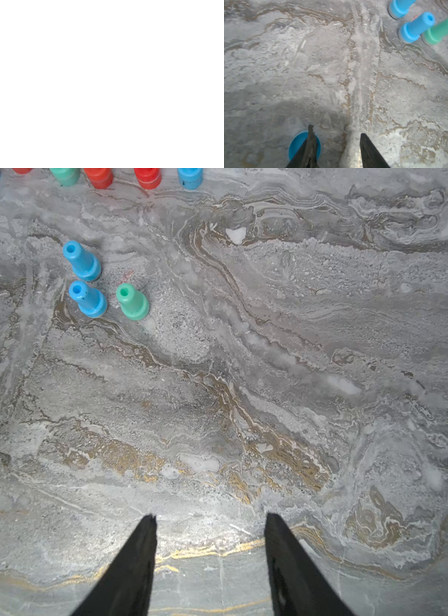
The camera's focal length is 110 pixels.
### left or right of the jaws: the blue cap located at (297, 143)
Left

